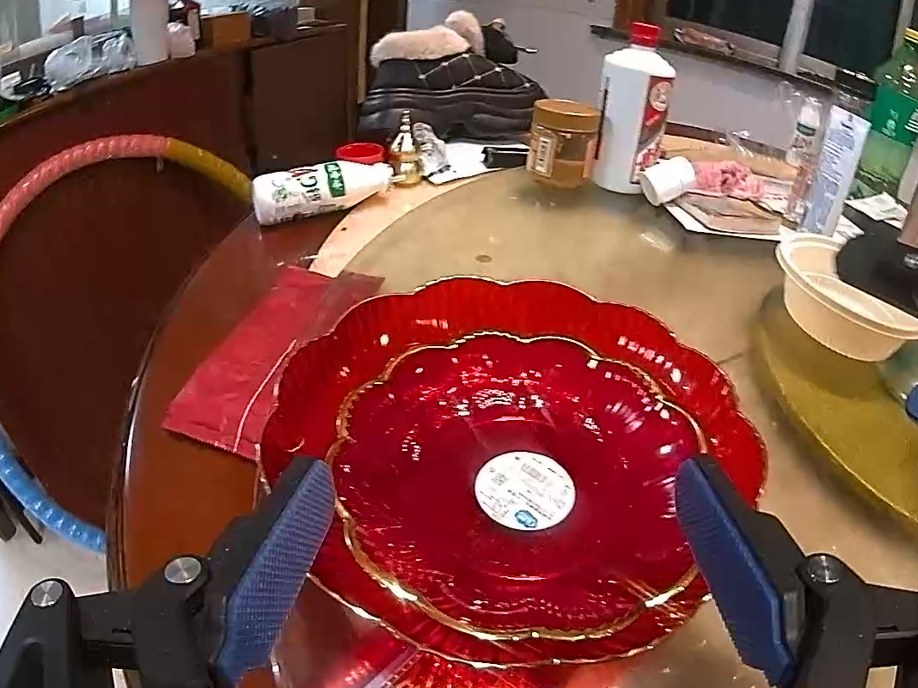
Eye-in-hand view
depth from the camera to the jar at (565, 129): 51.1 cm
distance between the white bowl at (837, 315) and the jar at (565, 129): 32.0 cm
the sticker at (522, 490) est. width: 4.5 cm
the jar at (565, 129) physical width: 6.9 cm
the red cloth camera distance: 28.2 cm
